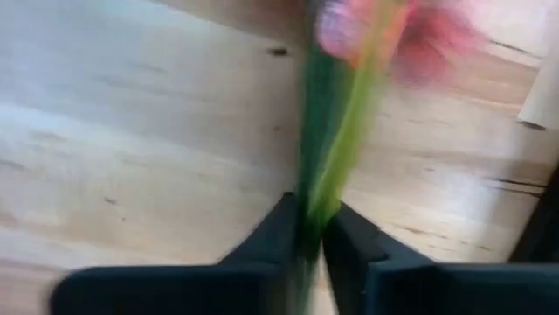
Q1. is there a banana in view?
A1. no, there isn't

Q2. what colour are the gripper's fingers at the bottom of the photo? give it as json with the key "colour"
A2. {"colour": "black"}

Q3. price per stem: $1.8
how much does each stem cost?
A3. $1.8

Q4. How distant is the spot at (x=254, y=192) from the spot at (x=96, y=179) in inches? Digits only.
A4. 2

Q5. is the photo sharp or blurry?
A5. quite blurry

